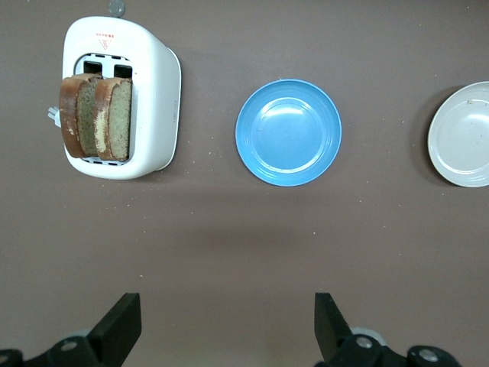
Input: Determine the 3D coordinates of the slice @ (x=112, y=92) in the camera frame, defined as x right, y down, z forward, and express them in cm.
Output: -16.1, -11.3, 35.1
